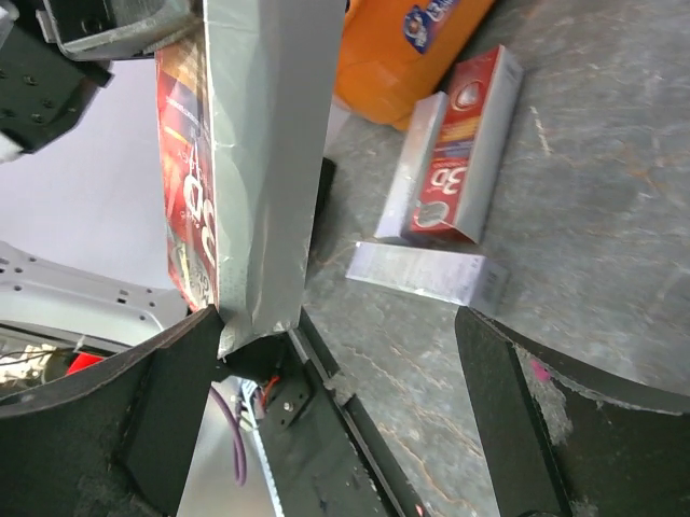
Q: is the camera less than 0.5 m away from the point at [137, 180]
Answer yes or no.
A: No
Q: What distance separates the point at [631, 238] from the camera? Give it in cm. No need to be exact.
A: Maybe 29 cm.
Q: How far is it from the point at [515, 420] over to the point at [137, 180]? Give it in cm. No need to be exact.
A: It's about 72 cm.
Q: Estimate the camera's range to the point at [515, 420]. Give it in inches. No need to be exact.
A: I'd say 4 in.
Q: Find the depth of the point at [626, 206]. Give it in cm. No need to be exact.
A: About 30 cm.
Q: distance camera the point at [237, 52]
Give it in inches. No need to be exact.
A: The point at [237, 52] sits about 4 in away.
